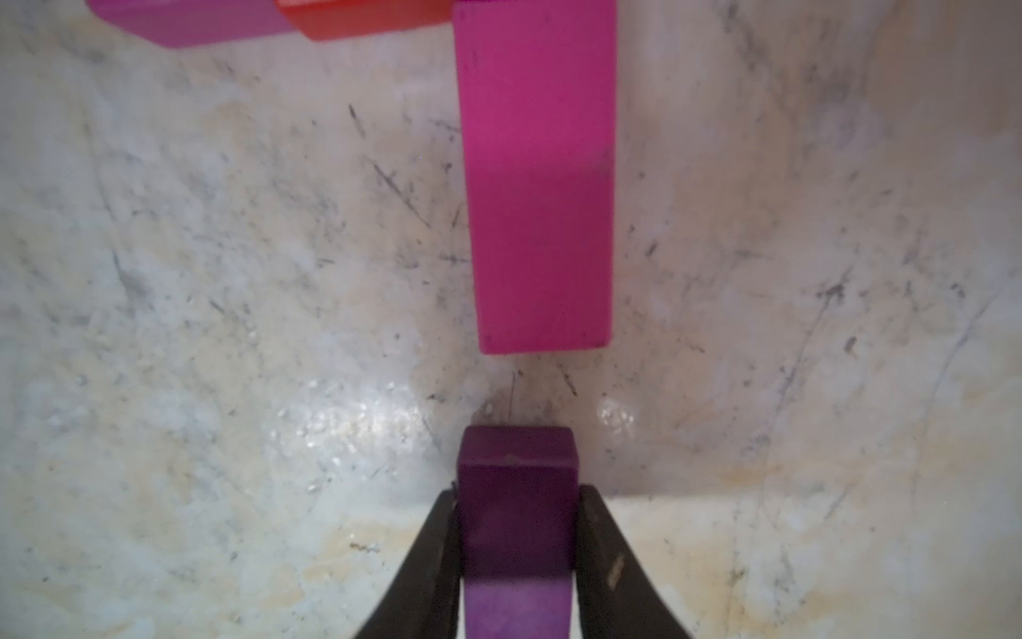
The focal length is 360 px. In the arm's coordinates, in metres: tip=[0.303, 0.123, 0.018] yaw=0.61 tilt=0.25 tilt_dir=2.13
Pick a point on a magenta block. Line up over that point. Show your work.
Magenta block: at (539, 176)
Where the gripper would land: (514, 520)
Gap right in the picture ≈ 0.004 m
Gap up in the picture ≈ 0.079 m
Picture right, in the arm's axes = (cos(yaw), sin(yaw)) = (cos(0.61), sin(0.61)) = (0.820, 0.573)
Picture up, in the arm's axes = (-sin(yaw), cos(yaw)) = (-0.573, 0.820)
Move = gap right × picture right + gap up × picture up = 0.004 × (0.820, 0.573) + 0.079 × (-0.573, 0.820) = (-0.042, 0.067) m
New position = tip + move = (0.303, 0.123) + (-0.042, 0.067) = (0.261, 0.190) m
Length of the move = √((-0.042)² + 0.067²) = 0.079 m
Lined up already (within 0.02 m)? 0.079 ≥ 0.02, so no
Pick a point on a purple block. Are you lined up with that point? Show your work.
Purple block: at (517, 459)
Where the gripper would land: (514, 520)
Gap right in the picture ≈ 0.000 m
Gap up in the picture ≈ 0.019 m
Picture right, in the arm's axes = (cos(yaw), sin(yaw)) = (cos(0.61), sin(0.61)) = (0.820, 0.573)
Picture up, in the arm's axes = (-sin(yaw), cos(yaw)) = (-0.573, 0.820)
Move = gap right × picture right + gap up × picture up = 0.000 × (0.820, 0.573) + 0.019 × (-0.573, 0.820) = (-0.011, 0.016) m
New position = tip + move = (0.303, 0.123) + (-0.011, 0.016) = (0.292, 0.139) m
Length of the move = √((-0.011)² + 0.016²) = 0.019 m
Lined up (within 0.02 m)? 0.019 < 0.02, so yes
